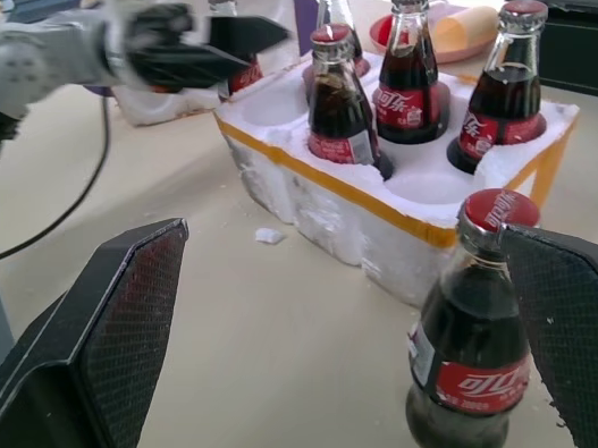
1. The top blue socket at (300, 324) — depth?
Top blue socket not visible
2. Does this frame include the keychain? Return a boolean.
False
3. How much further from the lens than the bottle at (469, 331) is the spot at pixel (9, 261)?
24.1 cm
